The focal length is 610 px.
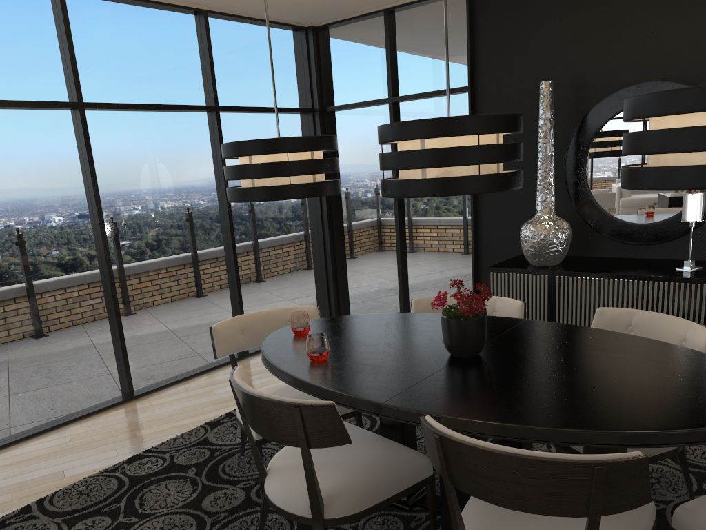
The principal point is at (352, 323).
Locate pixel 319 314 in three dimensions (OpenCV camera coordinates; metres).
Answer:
(-0.19, -0.05, 3.39)

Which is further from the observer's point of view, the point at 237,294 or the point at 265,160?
the point at 237,294

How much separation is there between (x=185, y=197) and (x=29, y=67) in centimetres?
131

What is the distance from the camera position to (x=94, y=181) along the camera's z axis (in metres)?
4.03

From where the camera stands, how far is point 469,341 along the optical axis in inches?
93.5

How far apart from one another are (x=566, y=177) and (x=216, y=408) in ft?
9.75

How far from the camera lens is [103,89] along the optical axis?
160 inches

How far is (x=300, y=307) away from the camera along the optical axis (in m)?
3.39

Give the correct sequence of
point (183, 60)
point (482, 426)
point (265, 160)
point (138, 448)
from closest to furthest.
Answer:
point (482, 426) < point (265, 160) < point (138, 448) < point (183, 60)

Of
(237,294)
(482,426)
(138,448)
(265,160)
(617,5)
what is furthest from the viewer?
(237,294)

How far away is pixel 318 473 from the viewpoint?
2302 mm

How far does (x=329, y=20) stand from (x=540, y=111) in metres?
2.26

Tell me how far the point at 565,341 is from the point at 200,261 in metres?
3.14

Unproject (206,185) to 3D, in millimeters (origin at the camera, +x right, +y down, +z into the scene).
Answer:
(-1152, -1084, 4784)

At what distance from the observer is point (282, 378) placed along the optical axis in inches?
96.9

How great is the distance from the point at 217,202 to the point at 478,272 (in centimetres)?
220

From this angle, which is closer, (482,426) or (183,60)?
(482,426)

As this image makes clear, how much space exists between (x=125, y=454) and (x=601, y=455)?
9.41 ft

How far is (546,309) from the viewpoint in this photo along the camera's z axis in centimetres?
412

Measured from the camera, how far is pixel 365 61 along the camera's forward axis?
5.21 metres

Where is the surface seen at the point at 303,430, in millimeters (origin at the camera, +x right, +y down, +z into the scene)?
(-165, 360, 2038)

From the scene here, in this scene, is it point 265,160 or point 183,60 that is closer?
point 265,160

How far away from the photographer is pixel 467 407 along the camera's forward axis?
195cm
